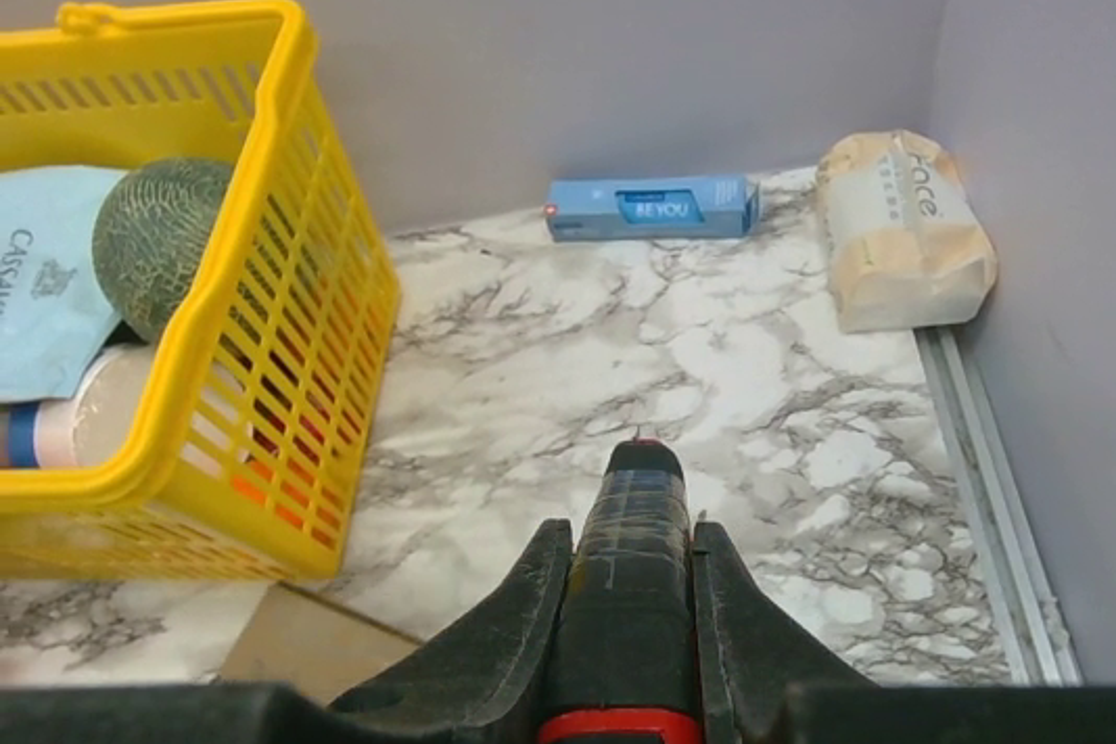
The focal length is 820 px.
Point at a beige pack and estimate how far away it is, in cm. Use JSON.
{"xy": [903, 230], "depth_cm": 56.3}
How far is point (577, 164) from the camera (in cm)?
67.6
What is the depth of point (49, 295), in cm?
52.8
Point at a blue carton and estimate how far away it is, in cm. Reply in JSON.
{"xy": [648, 205], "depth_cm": 65.8}
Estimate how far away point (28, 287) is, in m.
0.529
